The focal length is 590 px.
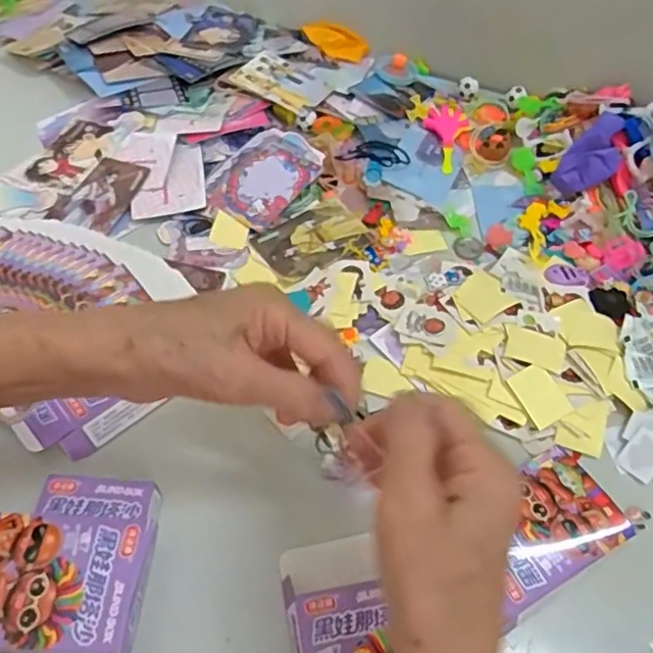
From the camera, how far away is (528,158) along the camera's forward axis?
21.72 inches

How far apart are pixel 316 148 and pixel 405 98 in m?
0.122

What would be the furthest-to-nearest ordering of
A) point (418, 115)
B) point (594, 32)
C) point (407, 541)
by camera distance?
point (594, 32) → point (418, 115) → point (407, 541)

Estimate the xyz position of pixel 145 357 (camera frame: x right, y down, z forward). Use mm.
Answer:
(-79, 14, 258)

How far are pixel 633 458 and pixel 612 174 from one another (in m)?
0.246

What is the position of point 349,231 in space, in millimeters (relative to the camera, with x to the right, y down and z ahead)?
(19, -79, 491)

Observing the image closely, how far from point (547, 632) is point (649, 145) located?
387mm

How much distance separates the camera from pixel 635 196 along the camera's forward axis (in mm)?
492

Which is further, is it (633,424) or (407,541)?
(633,424)

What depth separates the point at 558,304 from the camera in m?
0.448

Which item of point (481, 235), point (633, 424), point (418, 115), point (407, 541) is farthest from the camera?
point (418, 115)

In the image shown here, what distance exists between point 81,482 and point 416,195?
1.161ft

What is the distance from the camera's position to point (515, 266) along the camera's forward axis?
47.7 centimetres

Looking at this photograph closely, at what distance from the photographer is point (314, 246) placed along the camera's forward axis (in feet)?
1.593

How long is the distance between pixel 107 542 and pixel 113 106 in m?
0.416

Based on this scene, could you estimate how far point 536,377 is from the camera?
408mm

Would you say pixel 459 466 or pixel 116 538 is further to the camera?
pixel 116 538

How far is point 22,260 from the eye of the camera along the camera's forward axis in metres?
0.427

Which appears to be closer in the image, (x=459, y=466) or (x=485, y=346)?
(x=459, y=466)

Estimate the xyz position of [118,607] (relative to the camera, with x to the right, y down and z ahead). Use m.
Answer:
(-0.104, 0.141, 0.297)

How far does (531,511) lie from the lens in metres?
0.350

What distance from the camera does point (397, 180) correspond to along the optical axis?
52.9cm

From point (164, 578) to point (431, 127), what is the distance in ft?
1.487
